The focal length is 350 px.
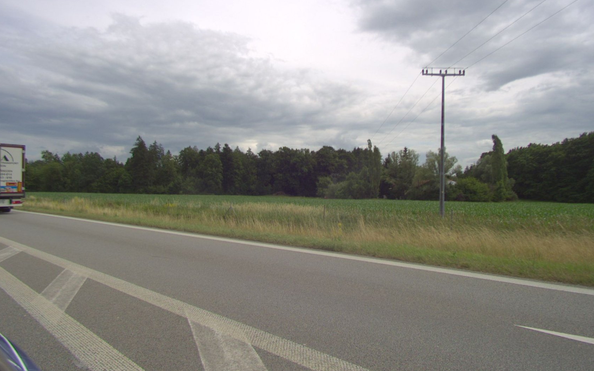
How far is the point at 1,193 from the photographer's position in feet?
60.4

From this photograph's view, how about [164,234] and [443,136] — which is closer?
[164,234]

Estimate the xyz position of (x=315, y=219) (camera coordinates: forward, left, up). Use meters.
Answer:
(20.36, -1.09, -1.90)

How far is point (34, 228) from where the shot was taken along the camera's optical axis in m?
13.4

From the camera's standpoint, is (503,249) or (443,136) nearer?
(503,249)

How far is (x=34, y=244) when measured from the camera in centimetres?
931

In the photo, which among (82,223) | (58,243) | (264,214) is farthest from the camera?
(264,214)

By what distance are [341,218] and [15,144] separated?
725 inches

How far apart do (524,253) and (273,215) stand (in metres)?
12.4

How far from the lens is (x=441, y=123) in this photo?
27864 mm

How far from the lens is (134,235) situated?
36.5ft

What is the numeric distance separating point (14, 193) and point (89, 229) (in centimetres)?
983

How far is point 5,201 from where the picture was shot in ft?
68.2

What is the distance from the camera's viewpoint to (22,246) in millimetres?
9059

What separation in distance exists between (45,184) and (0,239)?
1133 cm

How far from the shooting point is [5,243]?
957cm

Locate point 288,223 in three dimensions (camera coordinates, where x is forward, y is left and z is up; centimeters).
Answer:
(1817, 41, -189)

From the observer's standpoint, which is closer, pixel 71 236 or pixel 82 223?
pixel 71 236

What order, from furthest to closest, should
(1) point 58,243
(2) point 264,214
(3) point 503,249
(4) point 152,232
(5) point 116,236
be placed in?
(2) point 264,214
(4) point 152,232
(5) point 116,236
(1) point 58,243
(3) point 503,249

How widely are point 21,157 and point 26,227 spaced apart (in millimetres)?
7489

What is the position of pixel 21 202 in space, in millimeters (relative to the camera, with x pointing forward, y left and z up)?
(19370, 15198, -912)

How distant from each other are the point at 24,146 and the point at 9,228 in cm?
811

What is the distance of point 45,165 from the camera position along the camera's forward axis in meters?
20.1
